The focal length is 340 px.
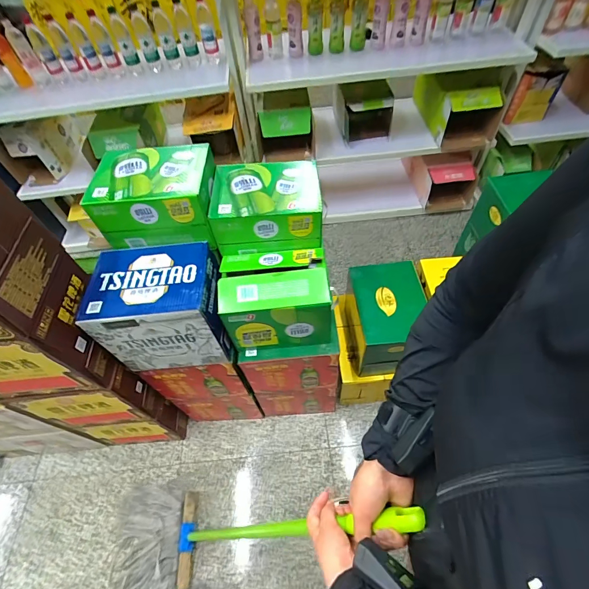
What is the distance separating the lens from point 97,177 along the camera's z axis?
2.673 feet

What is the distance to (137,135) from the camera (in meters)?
1.599

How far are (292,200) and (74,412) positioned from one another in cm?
90.9

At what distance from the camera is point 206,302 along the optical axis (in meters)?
0.789

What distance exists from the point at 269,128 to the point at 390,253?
0.965 meters

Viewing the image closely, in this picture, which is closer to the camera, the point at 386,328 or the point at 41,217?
the point at 386,328

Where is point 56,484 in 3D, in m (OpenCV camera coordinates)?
(-0.947, 0.755, 1.341)

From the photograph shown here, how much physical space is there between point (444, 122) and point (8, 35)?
2040 mm

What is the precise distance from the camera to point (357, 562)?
379mm

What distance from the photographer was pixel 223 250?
2.959 ft

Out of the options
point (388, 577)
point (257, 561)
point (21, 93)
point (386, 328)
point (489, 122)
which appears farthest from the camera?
point (489, 122)

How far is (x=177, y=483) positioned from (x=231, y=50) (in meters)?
1.791

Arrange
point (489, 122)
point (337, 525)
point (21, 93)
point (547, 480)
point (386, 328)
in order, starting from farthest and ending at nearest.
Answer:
point (489, 122) > point (21, 93) > point (386, 328) > point (337, 525) > point (547, 480)

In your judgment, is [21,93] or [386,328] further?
[21,93]

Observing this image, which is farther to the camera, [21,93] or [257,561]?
[21,93]

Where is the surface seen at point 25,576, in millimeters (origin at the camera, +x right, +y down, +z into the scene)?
(-941, 986, 1178)

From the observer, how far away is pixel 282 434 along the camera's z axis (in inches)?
54.40

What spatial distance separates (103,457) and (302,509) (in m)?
0.843

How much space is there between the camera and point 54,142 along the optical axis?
67.25 inches

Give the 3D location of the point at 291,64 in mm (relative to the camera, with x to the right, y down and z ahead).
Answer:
(-12, -1085, 1593)

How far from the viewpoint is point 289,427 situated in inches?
54.89

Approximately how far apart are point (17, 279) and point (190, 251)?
347mm

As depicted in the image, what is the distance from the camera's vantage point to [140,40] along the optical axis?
4.638 feet
